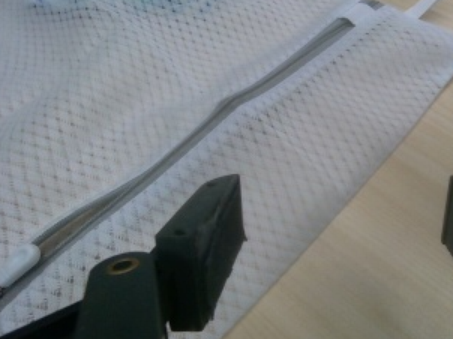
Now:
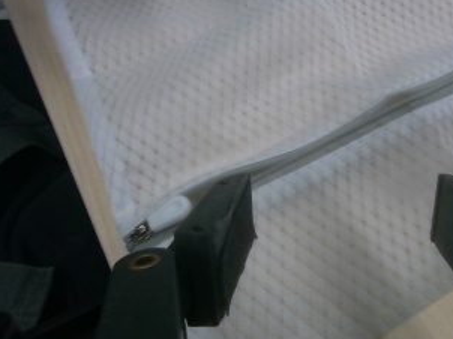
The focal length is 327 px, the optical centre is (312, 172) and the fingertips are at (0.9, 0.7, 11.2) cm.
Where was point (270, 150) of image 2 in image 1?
[122, 180]
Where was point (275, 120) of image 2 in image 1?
[123, 153]
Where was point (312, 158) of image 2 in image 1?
[158, 174]
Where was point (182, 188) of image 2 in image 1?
[33, 238]
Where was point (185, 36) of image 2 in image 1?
[21, 102]
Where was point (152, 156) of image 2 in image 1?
out of view
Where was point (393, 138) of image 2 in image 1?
[224, 137]
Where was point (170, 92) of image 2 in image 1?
[6, 154]
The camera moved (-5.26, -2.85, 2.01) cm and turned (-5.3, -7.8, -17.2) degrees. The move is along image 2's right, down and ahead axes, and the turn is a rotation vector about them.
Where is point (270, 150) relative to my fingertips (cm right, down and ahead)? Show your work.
Same point in image 1: (122, 180)
Lens distortion: small
Without the rotation = (122, 180) rotated by (5.3, 7.8, 17.2) degrees = (186, 103)
Disparity in x = 186 - 270 = -84 px
Pixels from centre = 186 - 312 = -126 px
Depth = (focal length * move right - pixels from centre * move ahead) / disparity = (327 * (-5.26) - (-126) * 2.01) / (-84) = (-1720.02 - (-253.26)) / (-84) = -1466.76 / (-84) = 17.5 cm
Right of the camera = (x - centre x) * depth / focal length = (270 - 312) * 17.5 / 327 = -2.2 cm
Down from the camera = (y - centre y) * depth / focal length = (150 - 172) * 17.5 / 327 = -1.2 cm
From the fingertips = (right, down, depth) - fingertips = (-2.2, -1.2, 17.5) - (0.9, 0.7, 11.2) = (-3.1, -1.9, 6.3) cm
Between the fingers? no
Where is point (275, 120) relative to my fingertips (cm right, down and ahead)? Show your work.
Same point in image 1: (123, 153)
Lens distortion: small
Without the rotation = (123, 153) rotated by (5.3, 7.8, 17.2) degrees = (193, 79)
Disparity in x = 193 - 275 = -82 px
Pixels from centre = 193 - 312 = -119 px
Depth = (focal length * move right - pixels from centre * move ahead) / disparity = (327 * (-5.26) - (-119) * 2.01) / (-82) = (-1720.02 - (-239.19)) / (-82) = -1480.83 / (-82) = 18.1 cm
Right of the camera = (x - centre x) * depth / focal length = (275 - 312) * 18.1 / 327 = -2.0 cm
Down from the camera = (y - centre y) * depth / focal length = (120 - 172) * 18.1 / 327 = -2.9 cm
From the fingertips = (right, down, depth) - fingertips = (-2.0, -2.9, 18.1) - (0.9, 0.7, 11.2) = (-2.9, -3.6, 6.9) cm
Between the fingers? no
